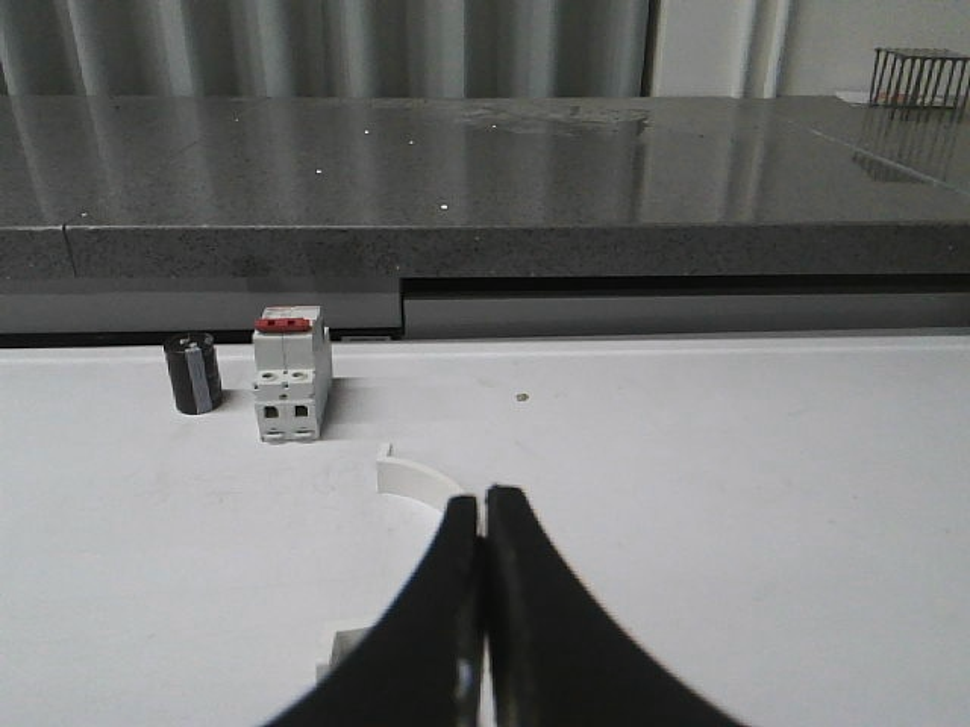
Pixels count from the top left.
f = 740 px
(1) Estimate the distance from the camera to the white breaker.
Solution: 436 mm
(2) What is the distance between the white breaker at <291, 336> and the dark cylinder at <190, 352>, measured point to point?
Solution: 76 mm
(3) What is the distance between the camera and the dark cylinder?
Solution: 465 mm
